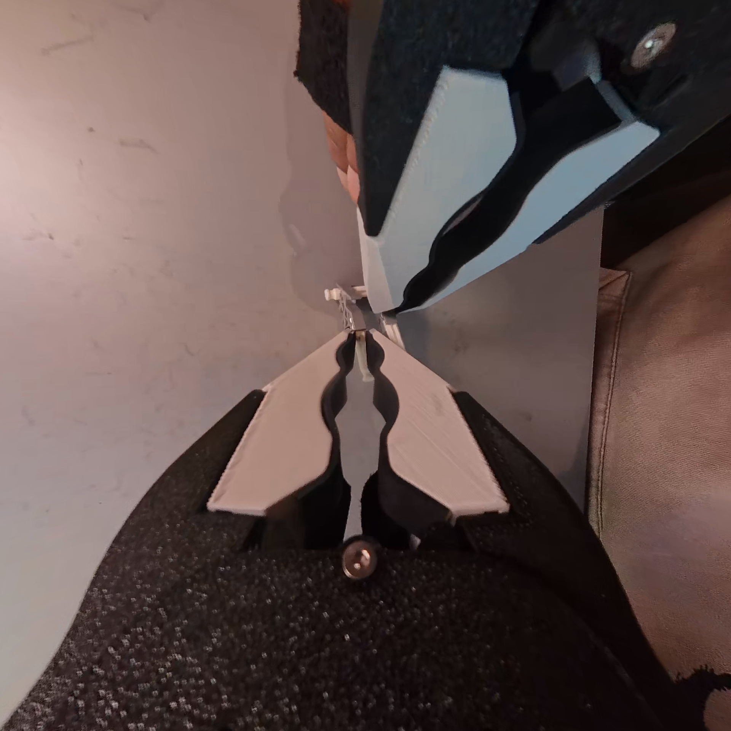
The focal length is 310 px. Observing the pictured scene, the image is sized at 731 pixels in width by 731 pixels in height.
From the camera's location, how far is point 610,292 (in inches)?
8.62

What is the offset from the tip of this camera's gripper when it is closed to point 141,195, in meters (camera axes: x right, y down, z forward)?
(-0.112, -0.070, 0.000)

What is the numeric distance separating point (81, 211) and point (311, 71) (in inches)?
5.69

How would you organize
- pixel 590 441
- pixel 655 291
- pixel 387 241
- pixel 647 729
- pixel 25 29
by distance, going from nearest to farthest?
1. pixel 647 729
2. pixel 387 241
3. pixel 25 29
4. pixel 655 291
5. pixel 590 441

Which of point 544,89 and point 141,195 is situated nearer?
point 544,89

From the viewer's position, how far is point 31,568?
172 millimetres

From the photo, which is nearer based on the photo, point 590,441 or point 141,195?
point 141,195

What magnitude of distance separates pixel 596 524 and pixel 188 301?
30.2cm

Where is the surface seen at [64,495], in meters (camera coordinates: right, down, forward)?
(-0.166, 0.072, 0.169)

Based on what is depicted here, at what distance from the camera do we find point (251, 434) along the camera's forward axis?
81 millimetres

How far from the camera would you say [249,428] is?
83 millimetres

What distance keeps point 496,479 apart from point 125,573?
0.07 metres

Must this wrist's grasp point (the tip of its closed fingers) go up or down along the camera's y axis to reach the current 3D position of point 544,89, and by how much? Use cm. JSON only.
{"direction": "up", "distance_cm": 5.6}

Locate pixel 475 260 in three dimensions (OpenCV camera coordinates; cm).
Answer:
(3.9, -3.7, 10.8)

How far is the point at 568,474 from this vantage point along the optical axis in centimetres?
22.4

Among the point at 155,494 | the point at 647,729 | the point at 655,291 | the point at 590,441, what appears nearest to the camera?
the point at 647,729

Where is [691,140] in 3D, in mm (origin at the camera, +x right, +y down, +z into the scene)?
(83, -57, 78)

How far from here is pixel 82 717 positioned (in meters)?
0.04

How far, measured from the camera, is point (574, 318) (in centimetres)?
20.4

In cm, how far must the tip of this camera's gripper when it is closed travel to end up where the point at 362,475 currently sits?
9.7

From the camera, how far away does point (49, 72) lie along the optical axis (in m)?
0.14

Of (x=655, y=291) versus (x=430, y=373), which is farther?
(x=655, y=291)

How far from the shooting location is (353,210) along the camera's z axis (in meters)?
0.17

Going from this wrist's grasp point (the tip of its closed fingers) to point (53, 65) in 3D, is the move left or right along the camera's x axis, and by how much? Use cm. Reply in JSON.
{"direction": "left", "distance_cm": 14.1}

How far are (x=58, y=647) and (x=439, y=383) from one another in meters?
0.27

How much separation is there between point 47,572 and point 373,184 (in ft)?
0.86

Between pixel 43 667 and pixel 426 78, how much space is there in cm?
33.1
